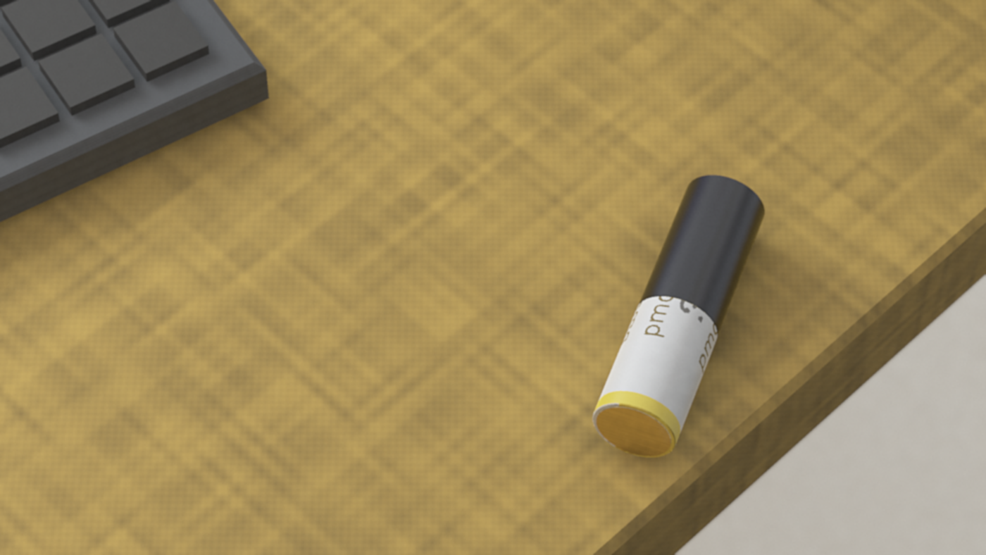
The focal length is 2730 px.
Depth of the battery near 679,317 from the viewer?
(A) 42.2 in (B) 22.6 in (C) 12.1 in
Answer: (B) 22.6 in
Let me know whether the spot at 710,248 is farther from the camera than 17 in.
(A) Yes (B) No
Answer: (A) Yes
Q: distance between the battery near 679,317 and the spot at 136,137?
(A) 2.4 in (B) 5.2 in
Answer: (B) 5.2 in
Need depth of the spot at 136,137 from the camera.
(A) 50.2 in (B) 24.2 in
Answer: (B) 24.2 in
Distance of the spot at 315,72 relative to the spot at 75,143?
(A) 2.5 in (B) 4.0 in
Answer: (A) 2.5 in
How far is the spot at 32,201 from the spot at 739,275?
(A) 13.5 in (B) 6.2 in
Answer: (B) 6.2 in
